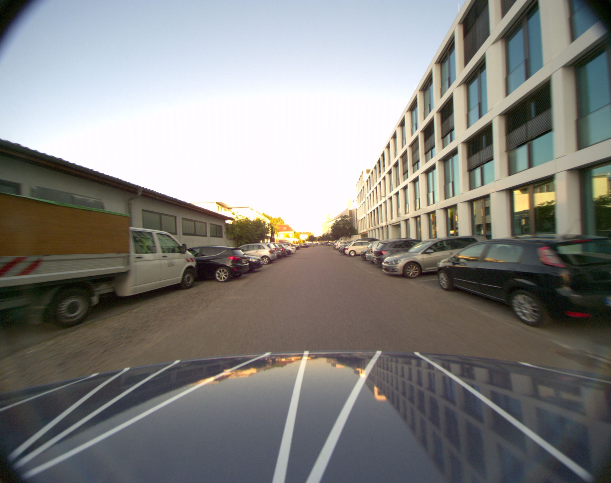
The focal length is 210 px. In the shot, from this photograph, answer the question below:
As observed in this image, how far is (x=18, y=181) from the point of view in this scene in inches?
211

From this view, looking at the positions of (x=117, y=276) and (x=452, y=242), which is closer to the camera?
(x=117, y=276)

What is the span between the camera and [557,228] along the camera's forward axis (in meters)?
7.32

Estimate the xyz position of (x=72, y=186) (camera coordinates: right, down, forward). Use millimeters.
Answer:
(-7230, -1754, 6614)

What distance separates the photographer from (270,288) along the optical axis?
25.3 feet

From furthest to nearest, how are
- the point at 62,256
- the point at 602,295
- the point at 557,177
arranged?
the point at 557,177
the point at 62,256
the point at 602,295

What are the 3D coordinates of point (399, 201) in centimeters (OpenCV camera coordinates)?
(1113, -501, 2573)

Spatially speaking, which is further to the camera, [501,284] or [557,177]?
[557,177]

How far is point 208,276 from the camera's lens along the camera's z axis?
328 inches

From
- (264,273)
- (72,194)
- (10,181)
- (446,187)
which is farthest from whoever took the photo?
(446,187)

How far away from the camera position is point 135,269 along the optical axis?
5.13m

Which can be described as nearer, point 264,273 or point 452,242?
point 452,242

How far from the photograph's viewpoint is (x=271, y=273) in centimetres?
1134

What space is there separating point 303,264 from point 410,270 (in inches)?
345

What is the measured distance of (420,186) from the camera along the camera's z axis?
18142 millimetres

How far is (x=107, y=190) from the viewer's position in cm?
778

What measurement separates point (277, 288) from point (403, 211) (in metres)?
19.9

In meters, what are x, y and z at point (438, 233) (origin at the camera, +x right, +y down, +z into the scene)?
(9.54, -0.78, 15.59)

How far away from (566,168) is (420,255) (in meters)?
5.17

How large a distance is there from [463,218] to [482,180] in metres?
2.23

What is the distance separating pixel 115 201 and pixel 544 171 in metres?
15.8

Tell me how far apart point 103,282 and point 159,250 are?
1678 mm

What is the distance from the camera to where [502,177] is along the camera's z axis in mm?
9686
